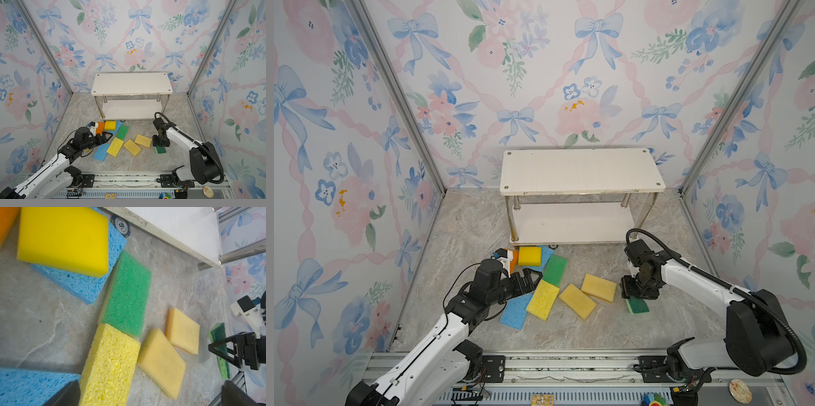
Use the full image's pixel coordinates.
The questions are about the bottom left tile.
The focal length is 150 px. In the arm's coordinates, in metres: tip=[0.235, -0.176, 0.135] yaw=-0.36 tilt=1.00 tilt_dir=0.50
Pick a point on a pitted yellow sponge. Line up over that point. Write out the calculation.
Pitted yellow sponge: pixel (109, 374)
Going straight down, the gripper lands at: (74, 367)
Offset right in the image ≈ 0.035 m
Offset up in the image ≈ -0.009 m
Image right, in the arm's axes = (cos(yaw), sin(yaw)) = (cos(-0.36), sin(-0.36)) = (0.936, -0.352)
Image up, in the arm's axes = (-sin(yaw), cos(yaw)) = (0.352, 0.936)
Move = offset right × image right + offset up × image up = 0.035 × (0.936, -0.352) + (-0.009) × (0.352, 0.936) = (0.030, -0.021) m
Goal = tip + move = (0.235, -0.176) + (0.030, -0.021) = (0.265, -0.197) m
Length of the move = √(0.030² + (-0.021)²) = 0.037 m
Lined up to begin with (within 0.02 m)? 0.037 ≥ 0.02, so no
